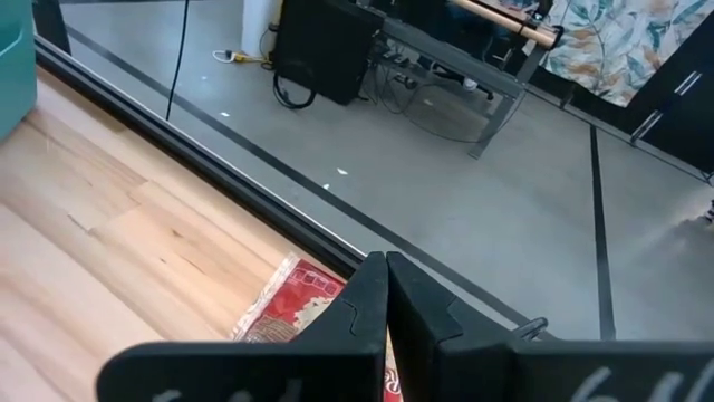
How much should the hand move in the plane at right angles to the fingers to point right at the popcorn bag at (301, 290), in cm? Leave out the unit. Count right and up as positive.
(-5.4, -11.8)
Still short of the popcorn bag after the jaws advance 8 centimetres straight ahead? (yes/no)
yes
